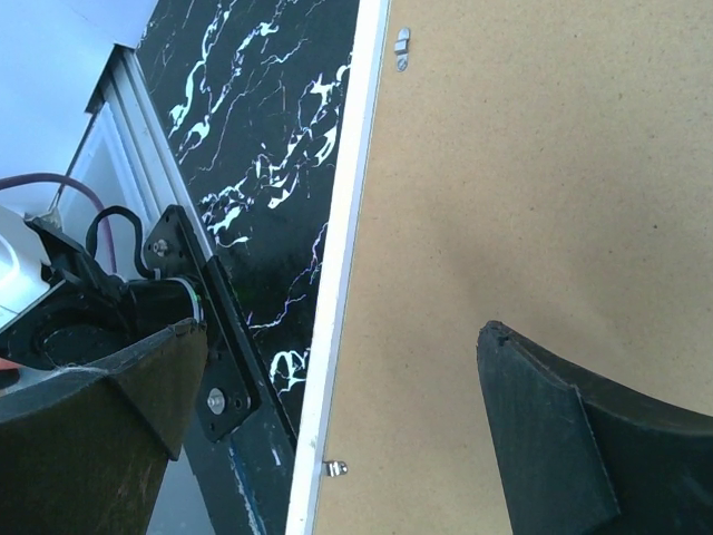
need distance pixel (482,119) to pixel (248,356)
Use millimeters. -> 237 mm
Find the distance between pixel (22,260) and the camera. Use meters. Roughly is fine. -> 0.26 m
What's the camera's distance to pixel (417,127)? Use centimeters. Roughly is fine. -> 25 cm
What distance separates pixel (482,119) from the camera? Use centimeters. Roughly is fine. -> 23 cm
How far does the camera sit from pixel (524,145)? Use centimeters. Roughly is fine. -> 22 cm
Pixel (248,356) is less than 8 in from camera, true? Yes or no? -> no
